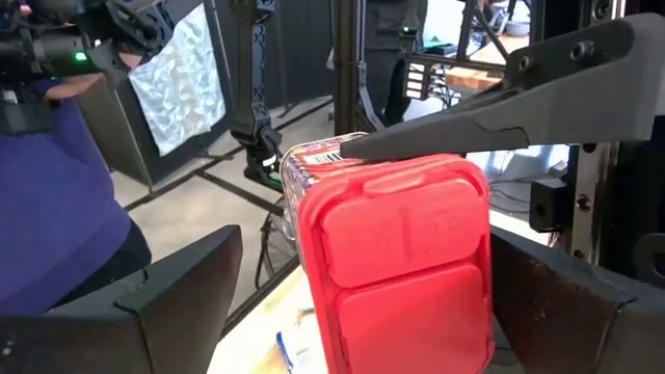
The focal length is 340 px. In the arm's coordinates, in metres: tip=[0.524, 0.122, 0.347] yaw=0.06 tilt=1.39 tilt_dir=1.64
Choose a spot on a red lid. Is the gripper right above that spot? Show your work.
Red lid: pixel (400, 259)
Going straight down, the gripper lands at: (363, 243)
Error right in the picture ≈ 0.006 m
Error up in the picture ≈ -0.026 m
Picture right, in the arm's axes = (cos(yaw), sin(yaw)) = (cos(0.06), sin(0.06)) = (0.998, 0.060)
Picture up, in the arm's axes = (-sin(yaw), cos(yaw)) = (-0.060, 0.998)
Move = error right × picture right + error up × picture up = 0.006 × (0.998, 0.060) + (-0.026) × (-0.060, 0.998) = (0.008, -0.026) m
Target = tip + move = (0.524, 0.122) + (0.008, -0.026) = (0.532, 0.096) m
Distance to move = √(0.008² + (-0.026)²) = 0.027 m
Lined up (within 0.02 m)? 0.027 ≥ 0.02, so no
